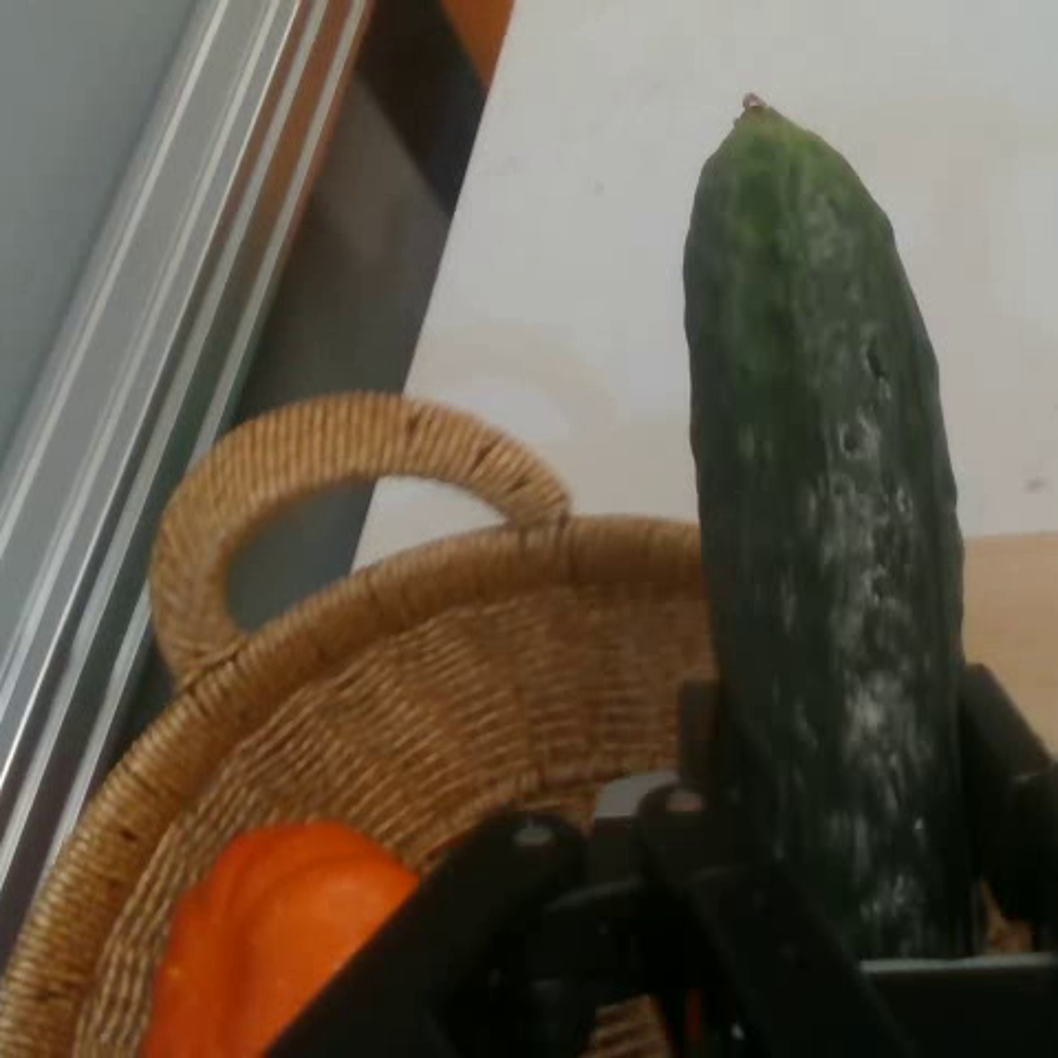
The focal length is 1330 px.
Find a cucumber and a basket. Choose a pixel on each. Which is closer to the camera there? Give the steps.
Cucumber: at (827, 490), depth: about 16.3 cm
Basket: at (499, 666), depth: about 35.1 cm
Compare the depths: 16.3 < 35.1
Answer: cucumber
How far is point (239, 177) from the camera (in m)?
0.564
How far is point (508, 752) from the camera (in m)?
0.359
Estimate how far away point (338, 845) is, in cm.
31.7
